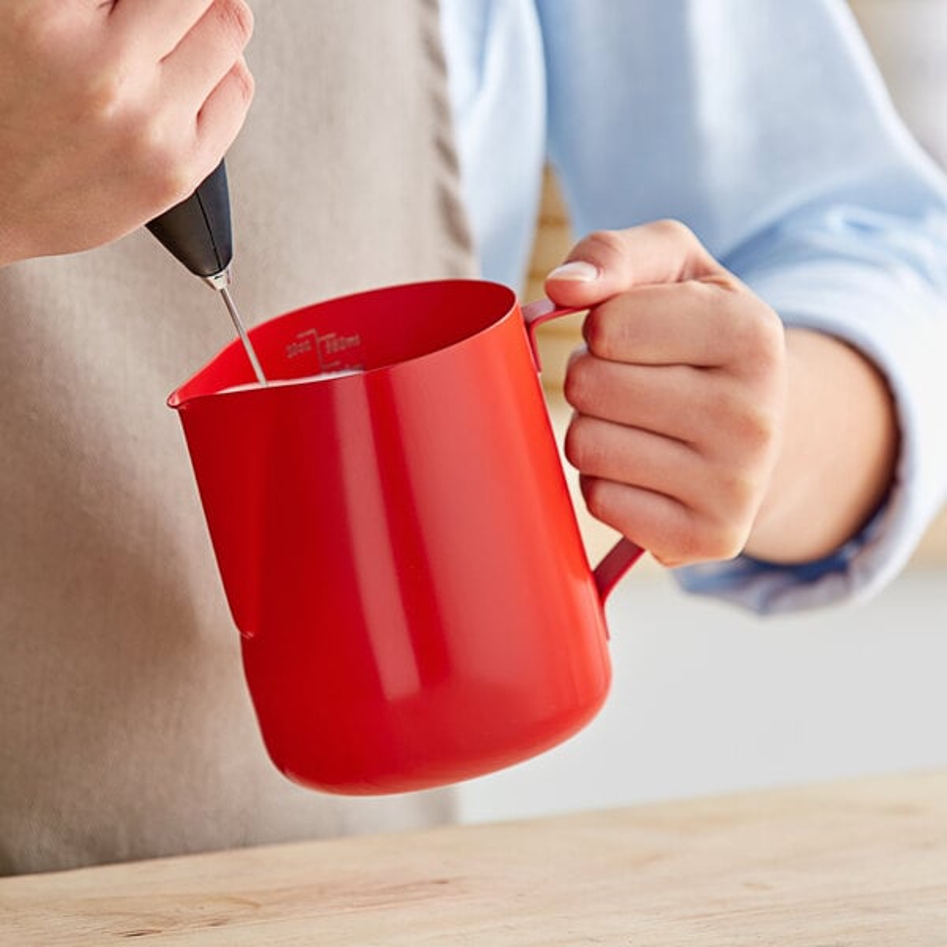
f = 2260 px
Q1. Jaw opening for the red cup (mm)? Just the number.
A1. 87

Q2. how far between the red cup seen at (401, 537) and the pitcher handle seen at (622, 546)
Use mm. Just the number.
A2. 91

Q3. From the camera, how far is the red cup (mm)? Just the number.
A3. 544

Q4. Along the viewing direction, how far away is the pitcher handle seen at (622, 546) (mm)? Just the number.
A4. 614

